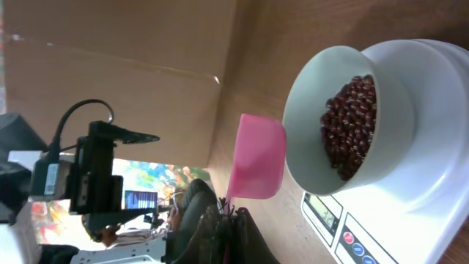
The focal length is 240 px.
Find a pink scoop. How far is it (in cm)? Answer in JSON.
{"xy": [256, 177], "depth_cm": 11.0}
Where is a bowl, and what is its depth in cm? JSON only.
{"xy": [339, 63], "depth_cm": 20.6}
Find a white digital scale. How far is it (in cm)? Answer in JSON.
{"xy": [390, 221], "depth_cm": 19.0}
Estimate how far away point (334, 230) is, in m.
0.255
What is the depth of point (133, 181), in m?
2.616
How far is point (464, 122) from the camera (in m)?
0.140
